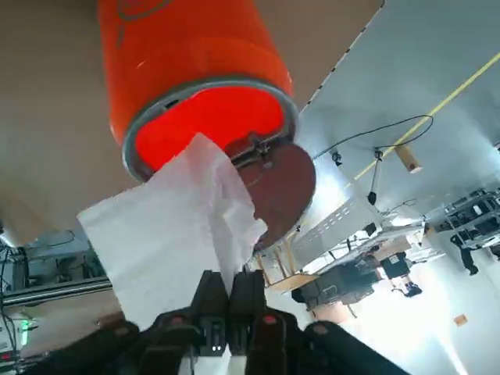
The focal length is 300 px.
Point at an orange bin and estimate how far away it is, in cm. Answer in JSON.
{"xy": [193, 66], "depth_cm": 21.7}
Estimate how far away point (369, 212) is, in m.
2.233
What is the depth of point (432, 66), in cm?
179.3
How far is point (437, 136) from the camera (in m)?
2.606
